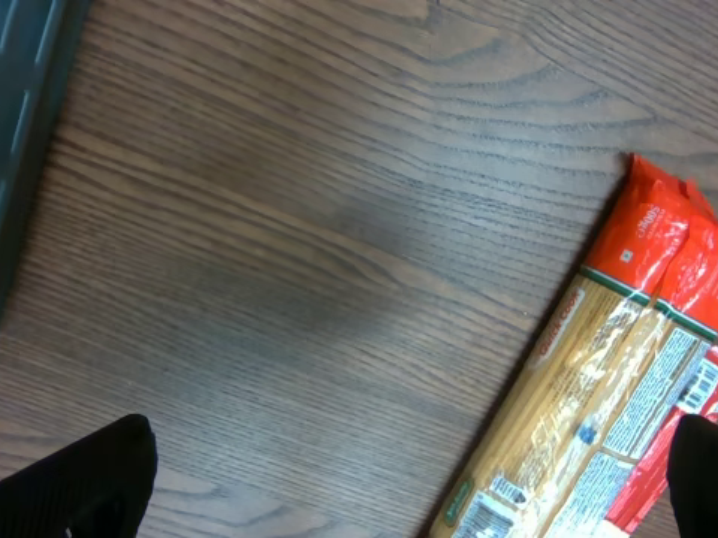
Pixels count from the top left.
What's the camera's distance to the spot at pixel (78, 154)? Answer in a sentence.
From the lens, the spot at pixel (78, 154) is about 25.2 centimeters away.
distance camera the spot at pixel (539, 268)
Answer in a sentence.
The z-distance from the camera to the spot at pixel (539, 268) is 26.5 centimeters.
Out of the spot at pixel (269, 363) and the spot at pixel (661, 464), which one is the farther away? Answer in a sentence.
Of the two, the spot at pixel (269, 363) and the spot at pixel (661, 464), the farther is the spot at pixel (269, 363).
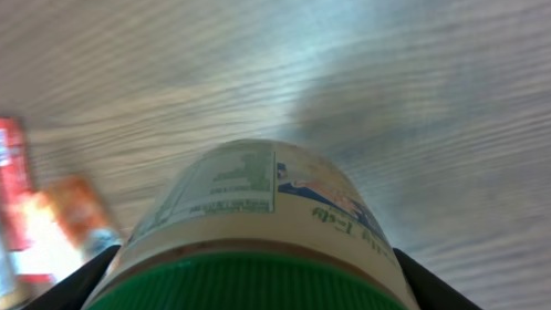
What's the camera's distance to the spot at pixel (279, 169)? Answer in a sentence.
From the lens, the spot at pixel (279, 169) is about 8.8 centimeters away.
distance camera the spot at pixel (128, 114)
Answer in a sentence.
The z-distance from the camera to the spot at pixel (128, 114) is 28.7 centimeters.
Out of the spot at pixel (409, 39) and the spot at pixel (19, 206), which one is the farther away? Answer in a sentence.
Of the two, the spot at pixel (409, 39) and the spot at pixel (19, 206), the farther is the spot at pixel (19, 206).
